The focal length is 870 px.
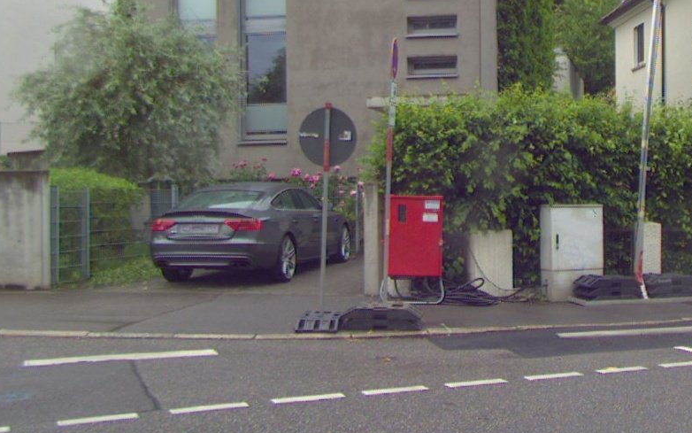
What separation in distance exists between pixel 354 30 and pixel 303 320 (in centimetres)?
1102

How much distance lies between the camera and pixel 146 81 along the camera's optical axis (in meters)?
15.2

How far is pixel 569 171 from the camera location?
37.8 feet

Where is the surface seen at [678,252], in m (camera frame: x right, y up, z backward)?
(4.86, -0.52, -12.21)

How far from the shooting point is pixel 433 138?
37.3 ft

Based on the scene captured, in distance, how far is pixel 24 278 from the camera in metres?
12.5

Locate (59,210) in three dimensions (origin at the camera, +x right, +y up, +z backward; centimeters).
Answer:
(-398, 9, -1330)

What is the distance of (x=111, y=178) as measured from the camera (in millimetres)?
14109

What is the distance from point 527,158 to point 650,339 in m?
3.73

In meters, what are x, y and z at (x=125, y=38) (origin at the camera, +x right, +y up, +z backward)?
(-3.86, 3.07, -16.49)

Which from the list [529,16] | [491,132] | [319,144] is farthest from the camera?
[529,16]

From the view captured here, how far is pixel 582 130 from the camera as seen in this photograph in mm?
11332

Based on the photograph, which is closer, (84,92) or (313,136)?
(313,136)

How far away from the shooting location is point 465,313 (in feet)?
36.6

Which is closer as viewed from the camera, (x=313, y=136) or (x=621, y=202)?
(x=313, y=136)

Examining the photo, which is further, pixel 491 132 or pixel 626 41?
pixel 626 41

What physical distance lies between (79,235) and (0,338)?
4.85 m

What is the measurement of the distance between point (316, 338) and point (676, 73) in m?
20.9

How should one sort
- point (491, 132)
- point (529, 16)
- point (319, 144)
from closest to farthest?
point (319, 144), point (491, 132), point (529, 16)

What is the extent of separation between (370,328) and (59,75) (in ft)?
30.6

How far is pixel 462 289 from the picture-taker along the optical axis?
10621 millimetres

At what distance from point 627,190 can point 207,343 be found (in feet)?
21.4

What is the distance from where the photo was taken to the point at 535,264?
11371 millimetres
